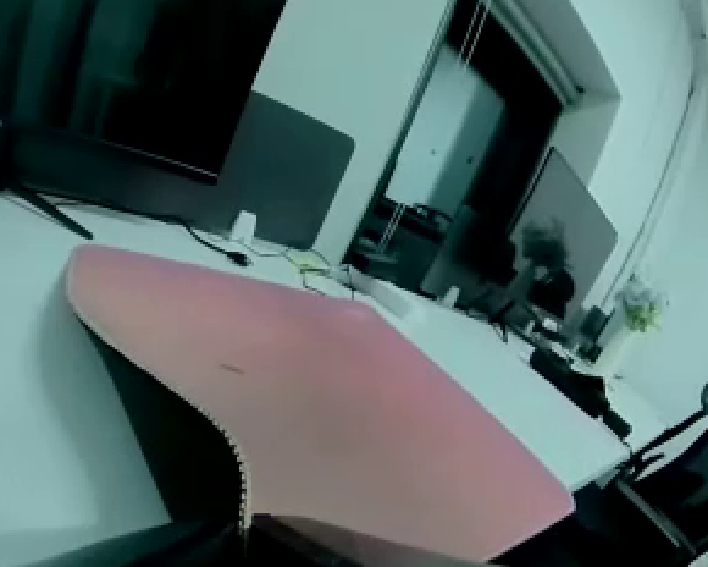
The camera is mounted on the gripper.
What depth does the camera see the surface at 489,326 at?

About 116.4 cm.

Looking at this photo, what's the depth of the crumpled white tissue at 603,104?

Crumpled white tissue not visible.

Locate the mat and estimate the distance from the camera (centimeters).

362,392, 33.6 cm

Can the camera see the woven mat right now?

No.

